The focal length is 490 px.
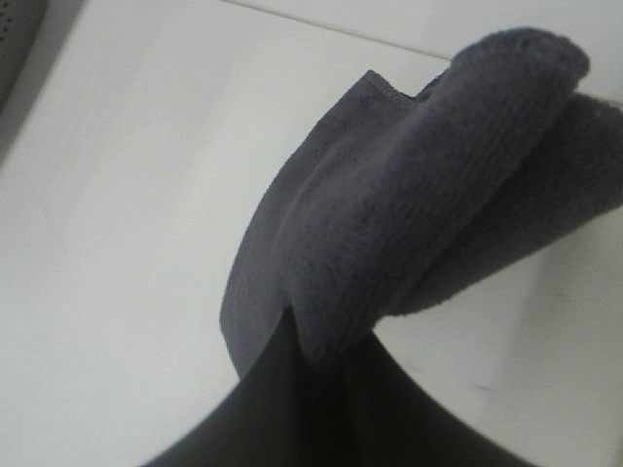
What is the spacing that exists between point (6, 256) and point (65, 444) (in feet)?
0.599

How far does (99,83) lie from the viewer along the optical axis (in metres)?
0.479

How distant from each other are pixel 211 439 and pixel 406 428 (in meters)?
0.027

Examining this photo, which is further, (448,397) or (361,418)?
(448,397)

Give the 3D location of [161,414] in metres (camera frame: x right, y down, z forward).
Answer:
(-0.123, 0.162, 0.402)

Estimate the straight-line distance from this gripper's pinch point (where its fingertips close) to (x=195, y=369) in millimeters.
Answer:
313

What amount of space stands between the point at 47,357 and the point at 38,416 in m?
0.050

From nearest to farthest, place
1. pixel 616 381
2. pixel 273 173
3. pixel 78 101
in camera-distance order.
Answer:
pixel 616 381
pixel 273 173
pixel 78 101

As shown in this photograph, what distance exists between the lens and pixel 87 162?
1.529 feet

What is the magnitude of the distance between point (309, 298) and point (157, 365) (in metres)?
0.357

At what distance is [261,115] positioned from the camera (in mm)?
433

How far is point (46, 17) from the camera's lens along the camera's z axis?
510 mm

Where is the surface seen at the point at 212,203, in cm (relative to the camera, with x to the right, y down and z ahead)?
(-8.7, -1.1, 42.8)

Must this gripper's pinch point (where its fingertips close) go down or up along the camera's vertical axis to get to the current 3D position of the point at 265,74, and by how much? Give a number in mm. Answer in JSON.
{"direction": "up", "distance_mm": 160}

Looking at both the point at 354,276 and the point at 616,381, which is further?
the point at 616,381

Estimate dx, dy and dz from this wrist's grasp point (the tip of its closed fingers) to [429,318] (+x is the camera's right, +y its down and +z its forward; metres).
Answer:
(0.089, 0.046, 0.250)

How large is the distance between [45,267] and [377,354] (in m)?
0.447

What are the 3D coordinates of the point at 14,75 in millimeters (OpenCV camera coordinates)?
(-304, -145, 502)

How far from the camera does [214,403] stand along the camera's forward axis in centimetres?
39.4

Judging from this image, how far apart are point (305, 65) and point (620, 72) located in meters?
0.248

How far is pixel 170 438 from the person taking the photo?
0.397 m

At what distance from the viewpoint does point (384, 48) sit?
41.7cm

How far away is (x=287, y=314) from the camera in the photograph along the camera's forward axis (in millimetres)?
110

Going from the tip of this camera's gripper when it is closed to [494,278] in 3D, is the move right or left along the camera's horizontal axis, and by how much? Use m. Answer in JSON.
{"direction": "right", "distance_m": 0.137}

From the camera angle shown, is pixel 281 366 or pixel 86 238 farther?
pixel 86 238

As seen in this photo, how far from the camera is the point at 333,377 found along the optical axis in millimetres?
95

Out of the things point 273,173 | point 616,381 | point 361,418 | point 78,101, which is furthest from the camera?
point 78,101
